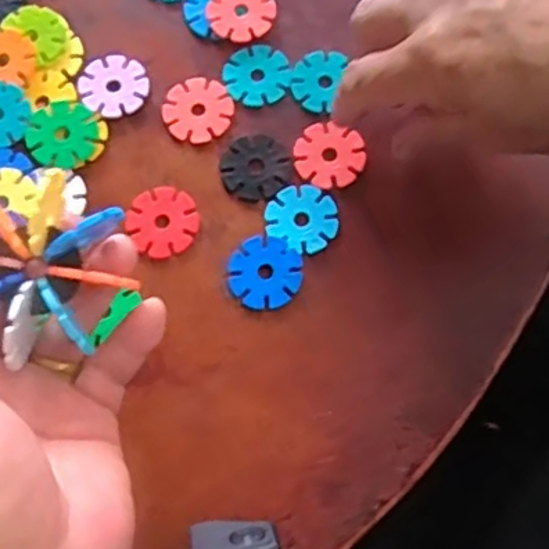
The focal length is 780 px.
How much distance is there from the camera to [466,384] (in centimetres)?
32.8

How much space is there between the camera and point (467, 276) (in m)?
0.340

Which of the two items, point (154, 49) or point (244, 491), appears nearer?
point (244, 491)

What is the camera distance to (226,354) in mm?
333

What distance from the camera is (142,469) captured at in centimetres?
32.0

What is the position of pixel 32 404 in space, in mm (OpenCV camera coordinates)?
(-85, 46, 280)

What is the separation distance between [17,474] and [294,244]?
15.7 cm

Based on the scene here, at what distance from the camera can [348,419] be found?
32.6 cm

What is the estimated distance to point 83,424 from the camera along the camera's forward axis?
286 millimetres

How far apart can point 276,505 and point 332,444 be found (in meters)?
0.033

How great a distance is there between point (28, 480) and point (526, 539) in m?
0.208

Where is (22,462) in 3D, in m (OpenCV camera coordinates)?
(-0.074, 0.055, 0.234)

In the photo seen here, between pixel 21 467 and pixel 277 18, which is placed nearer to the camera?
pixel 21 467

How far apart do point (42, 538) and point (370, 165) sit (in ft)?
0.680

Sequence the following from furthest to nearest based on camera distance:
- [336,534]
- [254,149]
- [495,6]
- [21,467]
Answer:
[254,149] > [336,534] > [495,6] > [21,467]

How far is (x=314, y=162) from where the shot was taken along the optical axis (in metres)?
0.353

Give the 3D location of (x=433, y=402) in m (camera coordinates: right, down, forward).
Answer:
(0.066, 0.054, 0.327)

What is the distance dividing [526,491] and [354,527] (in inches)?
2.98

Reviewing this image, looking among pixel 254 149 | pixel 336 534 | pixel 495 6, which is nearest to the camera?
pixel 495 6

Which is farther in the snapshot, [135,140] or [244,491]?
[135,140]

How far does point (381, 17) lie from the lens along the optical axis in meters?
0.292

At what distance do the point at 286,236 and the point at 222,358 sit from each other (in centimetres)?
6.0

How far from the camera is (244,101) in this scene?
0.363m
